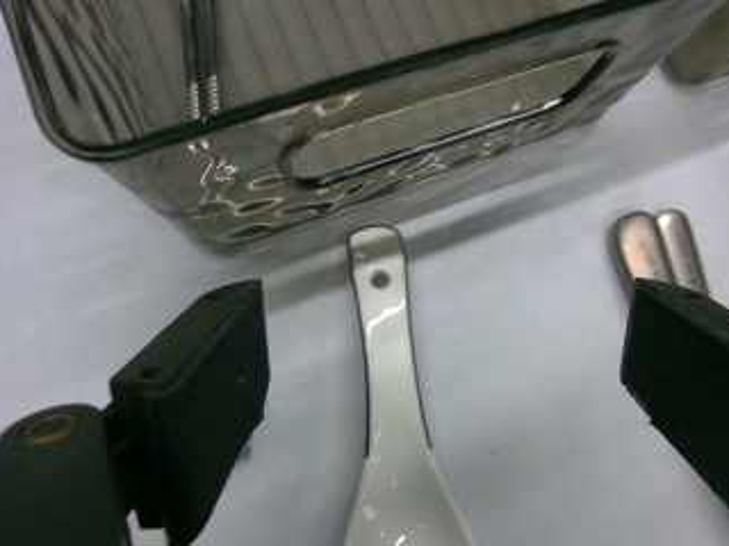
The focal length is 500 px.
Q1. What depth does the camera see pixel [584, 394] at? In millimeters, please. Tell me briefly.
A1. Measured from the camera, pixel [584, 394] is 154 millimeters away.

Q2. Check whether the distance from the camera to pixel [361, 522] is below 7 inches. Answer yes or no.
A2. yes

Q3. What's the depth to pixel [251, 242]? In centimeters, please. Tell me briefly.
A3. In this image, the depth of pixel [251, 242] is roughly 15.5 centimeters.

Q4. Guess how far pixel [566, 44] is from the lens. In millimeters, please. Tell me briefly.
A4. The distance from the camera to pixel [566, 44] is 99 millimeters.

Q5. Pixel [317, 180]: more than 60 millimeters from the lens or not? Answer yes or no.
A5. yes

